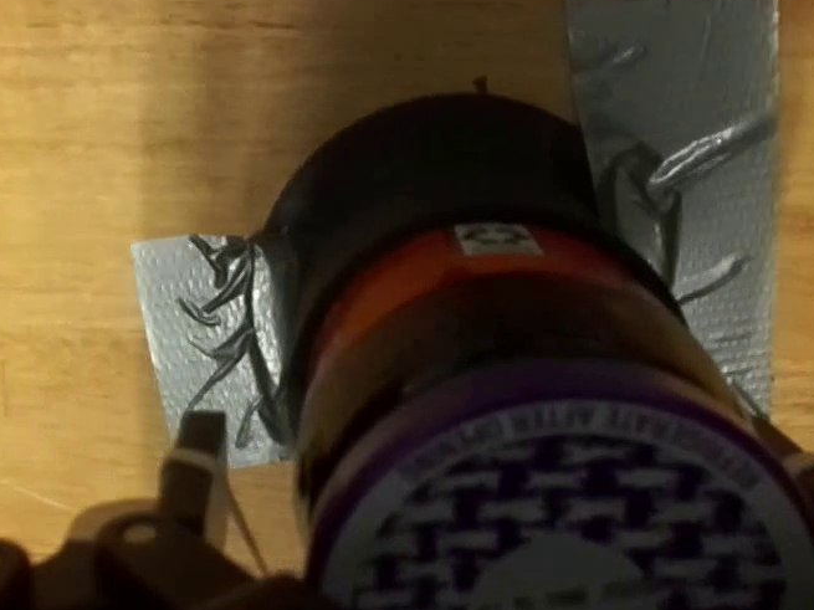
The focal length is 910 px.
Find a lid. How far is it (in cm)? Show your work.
Pixel: (572, 509)
Opposite edges: (323, 501), (806, 520)
Span in the image = √((806 - 323)² + (520 - 501)²) = 483 px
Real span ≈ 6.0 cm
Distance = focal length × real span / span in the image = 910 × 6.0 / 483 = 11.3 cm
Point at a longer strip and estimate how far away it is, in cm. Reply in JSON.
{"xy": [699, 73], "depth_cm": 21.9}
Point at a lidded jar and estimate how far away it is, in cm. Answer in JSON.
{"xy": [531, 339], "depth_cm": 12.5}
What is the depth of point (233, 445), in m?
0.256
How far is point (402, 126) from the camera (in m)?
0.219
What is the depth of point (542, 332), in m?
0.126
